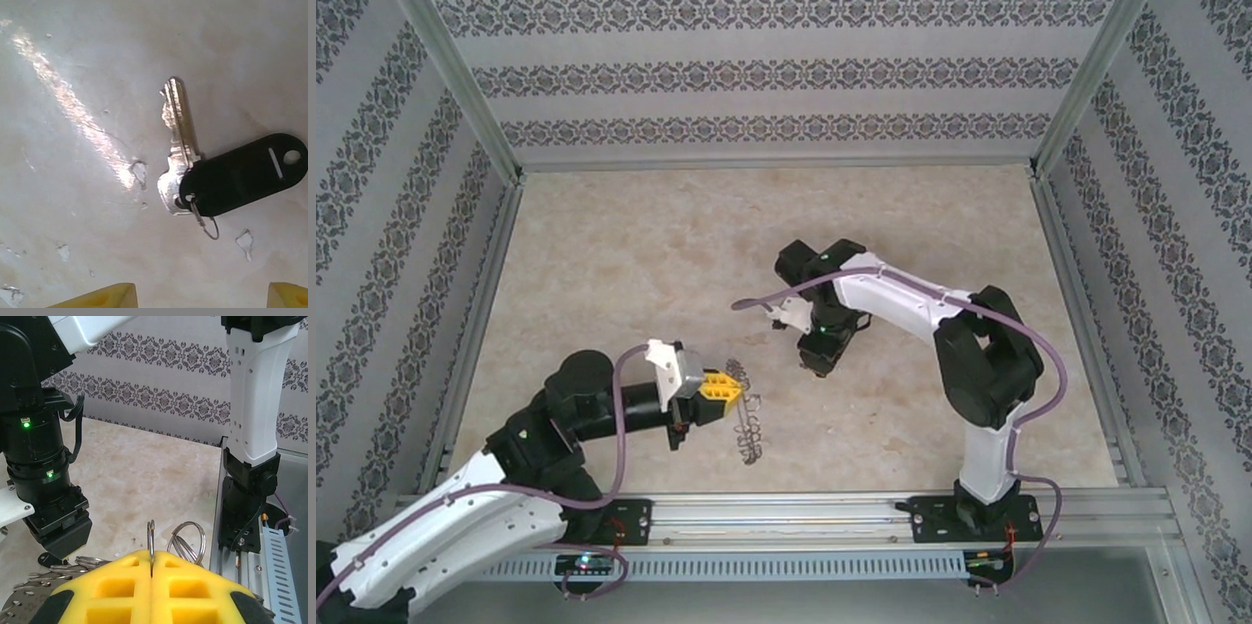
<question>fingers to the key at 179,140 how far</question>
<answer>Approximately 5.6 cm.</answer>
